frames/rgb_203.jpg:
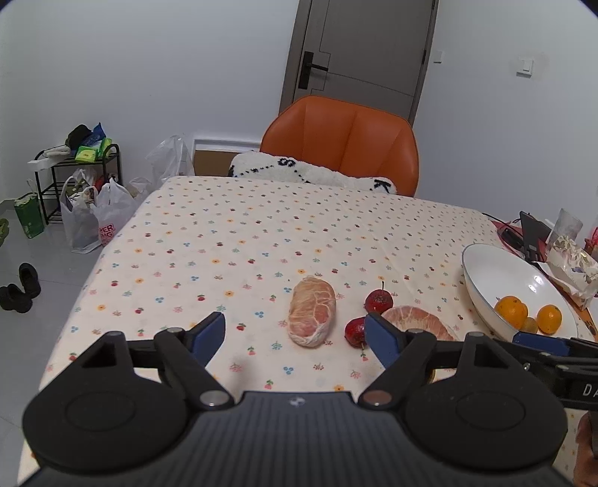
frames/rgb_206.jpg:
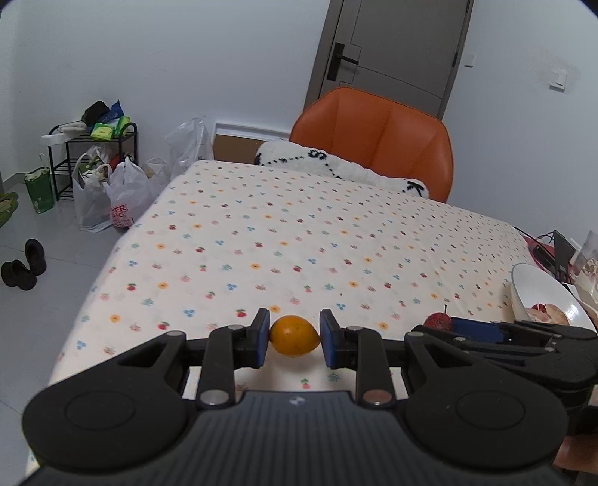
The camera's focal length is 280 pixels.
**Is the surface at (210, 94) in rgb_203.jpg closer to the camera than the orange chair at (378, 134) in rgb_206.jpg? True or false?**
false

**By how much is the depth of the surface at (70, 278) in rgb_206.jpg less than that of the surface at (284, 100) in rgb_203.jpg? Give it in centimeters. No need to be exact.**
46cm

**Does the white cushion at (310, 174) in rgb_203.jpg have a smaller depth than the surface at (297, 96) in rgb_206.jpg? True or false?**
true

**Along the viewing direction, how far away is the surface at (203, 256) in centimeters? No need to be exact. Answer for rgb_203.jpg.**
28cm

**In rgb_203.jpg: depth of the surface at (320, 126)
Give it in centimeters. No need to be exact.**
80cm

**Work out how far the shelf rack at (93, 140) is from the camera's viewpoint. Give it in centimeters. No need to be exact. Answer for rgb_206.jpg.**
120cm

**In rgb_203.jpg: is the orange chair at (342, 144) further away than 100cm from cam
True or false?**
false

